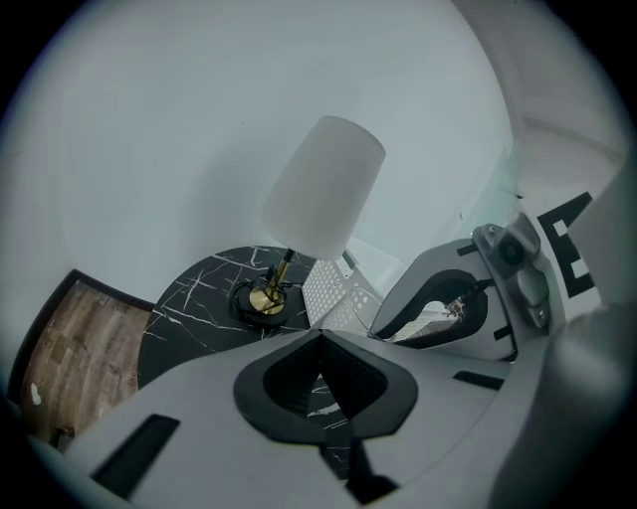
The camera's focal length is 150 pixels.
Tell me the distance from the camera to the surface at <204, 155>.

It's roughly 34.2 centimetres from the lens.

Please report the distance between the lens and the surface at <347, 256>.

Maybe 27.0 centimetres.

what depth is the surface at <437, 164> at

Somewhere near 57.0 centimetres.

How much distance separates the camera from the surface at <250, 179>?

That's 43.1 centimetres.

Depth of the surface at <218, 335> from the viewer?

That's 22.9 centimetres.

